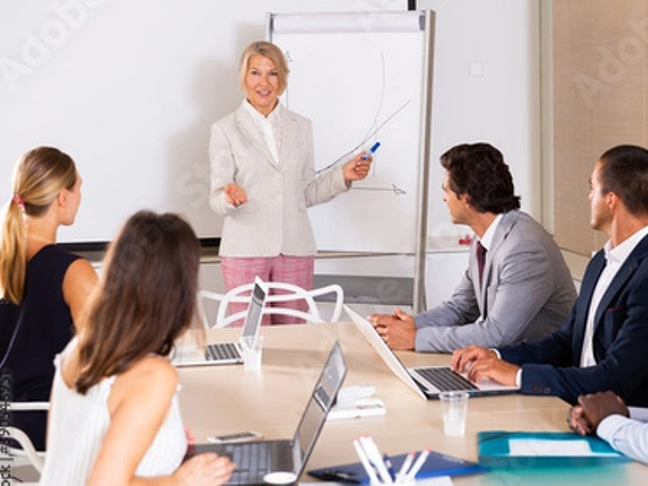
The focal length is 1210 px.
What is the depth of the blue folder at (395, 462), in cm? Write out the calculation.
Opposite edges: (312, 477), (475, 462)
True span ~ 31.2 cm
Span in the image = sqrt((475 - 312)**2 + (477 - 462)**2) = 164 px
Distance from the camera = focal length * true span / span in the image = 1210 * 31.2 / 164 = 230.2 cm
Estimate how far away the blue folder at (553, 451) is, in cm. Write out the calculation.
Opposite edges: (478, 460), (629, 460)
True span ~ 29.8 cm
Span in the image = 629 - 478 = 151 px
Distance from the camera = focal length * true span / span in the image = 1210 * 29.8 / 151 = 238.8 cm
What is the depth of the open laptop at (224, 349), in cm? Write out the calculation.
Opposite edges: (174, 365), (267, 287)
True span ~ 35.4 cm
Span in the image = sqrt((267 - 174)**2 + (365 - 287)**2) = 121 px
Distance from the camera = focal length * true span / span in the image = 1210 * 35.4 / 121 = 354.0 cm
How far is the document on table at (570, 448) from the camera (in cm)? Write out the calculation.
Opposite edges: (508, 453), (617, 453)
True span ~ 21.8 cm
Span in the image = 617 - 508 = 109 px
Distance from the camera = focal length * true span / span in the image = 1210 * 21.8 / 109 = 242.0 cm
